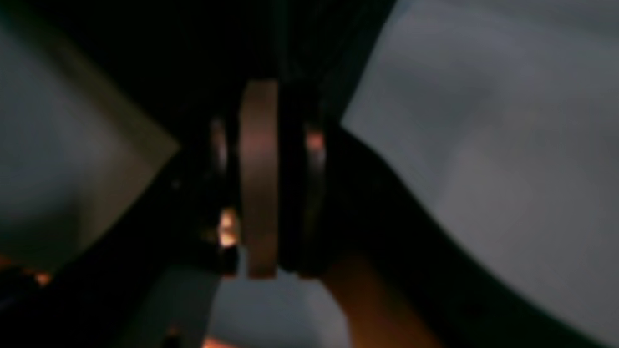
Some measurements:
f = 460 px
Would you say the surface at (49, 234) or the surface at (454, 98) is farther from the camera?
Probably the surface at (49, 234).

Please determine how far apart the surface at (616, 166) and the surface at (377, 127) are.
Somewhere around 83 millimetres.

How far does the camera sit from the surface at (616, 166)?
Maybe 166 millimetres.

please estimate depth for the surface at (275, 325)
That's 199 millimetres.

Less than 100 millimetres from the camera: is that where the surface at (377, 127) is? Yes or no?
no

